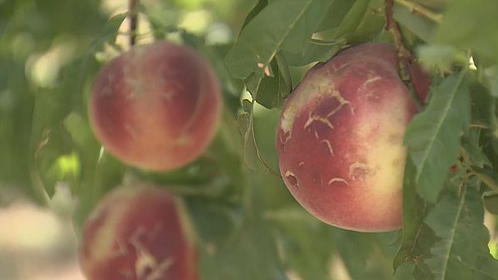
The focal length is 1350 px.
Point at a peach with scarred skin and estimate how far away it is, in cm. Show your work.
Pixel: (349, 139)
Edge pixels: (343, 227), (358, 45)
Apparent size = √((358 − 343)² + (227 − 45)²) = 183 px
Real size ≈ 7.0 cm
Distance from the camera = focal length × real size ÷ apparent size = 1350 × 7.0 ÷ 183 = 51.6 cm
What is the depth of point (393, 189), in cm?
51.7
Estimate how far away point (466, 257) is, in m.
0.50
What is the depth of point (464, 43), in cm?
41.9
